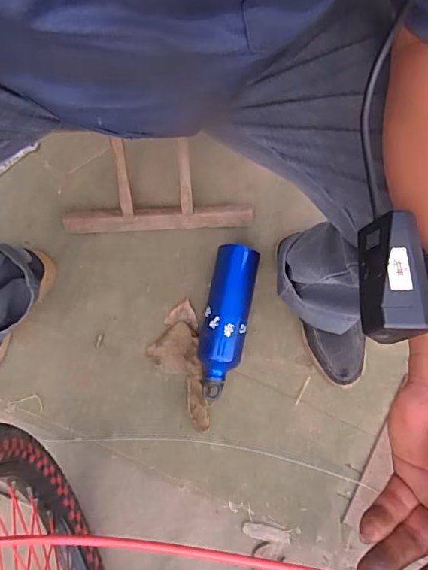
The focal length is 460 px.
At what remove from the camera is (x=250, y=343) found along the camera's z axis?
0.764 meters

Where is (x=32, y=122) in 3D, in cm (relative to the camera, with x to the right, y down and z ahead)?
(-16.4, -14.5, 43.1)

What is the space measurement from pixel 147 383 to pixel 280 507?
0.288 metres

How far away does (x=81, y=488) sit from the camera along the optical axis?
2.287ft

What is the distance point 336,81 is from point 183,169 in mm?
398

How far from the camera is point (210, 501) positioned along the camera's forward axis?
2.275 feet

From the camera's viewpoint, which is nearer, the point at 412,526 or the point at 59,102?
the point at 412,526

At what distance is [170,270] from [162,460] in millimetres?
314

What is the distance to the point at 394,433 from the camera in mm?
263

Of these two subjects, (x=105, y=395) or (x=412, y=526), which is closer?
(x=412, y=526)

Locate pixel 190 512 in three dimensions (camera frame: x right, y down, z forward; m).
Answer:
(-0.036, 0.357, 0.688)

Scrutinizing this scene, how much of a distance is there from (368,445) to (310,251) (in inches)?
13.97

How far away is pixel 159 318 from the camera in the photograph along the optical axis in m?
0.768

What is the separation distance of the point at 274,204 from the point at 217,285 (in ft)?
0.638

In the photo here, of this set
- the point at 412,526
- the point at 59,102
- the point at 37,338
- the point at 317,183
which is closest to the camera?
the point at 412,526

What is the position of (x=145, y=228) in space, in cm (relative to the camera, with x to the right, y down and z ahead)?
(-11.5, -9.2, 78.5)

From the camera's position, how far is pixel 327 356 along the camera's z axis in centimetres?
71.5

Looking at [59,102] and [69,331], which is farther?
[69,331]

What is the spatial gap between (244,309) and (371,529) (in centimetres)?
48.8

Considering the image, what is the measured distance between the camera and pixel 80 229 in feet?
2.541

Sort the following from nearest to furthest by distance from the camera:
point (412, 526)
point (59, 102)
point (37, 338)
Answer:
point (412, 526), point (59, 102), point (37, 338)

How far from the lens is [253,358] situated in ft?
2.486

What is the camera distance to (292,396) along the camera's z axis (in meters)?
0.741
